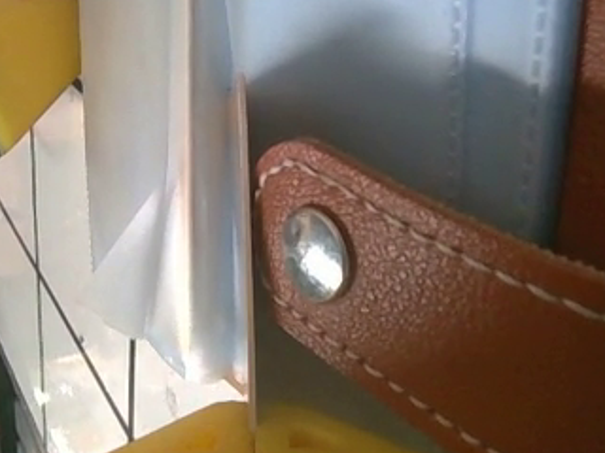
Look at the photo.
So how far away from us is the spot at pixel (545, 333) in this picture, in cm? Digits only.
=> 6.4
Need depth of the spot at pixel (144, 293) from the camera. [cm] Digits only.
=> 13.5
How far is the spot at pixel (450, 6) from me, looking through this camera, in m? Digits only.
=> 0.073
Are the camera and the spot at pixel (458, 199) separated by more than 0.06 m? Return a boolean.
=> true
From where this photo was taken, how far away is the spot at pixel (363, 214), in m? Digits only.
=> 0.077
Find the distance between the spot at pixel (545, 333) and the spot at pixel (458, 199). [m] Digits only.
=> 0.019
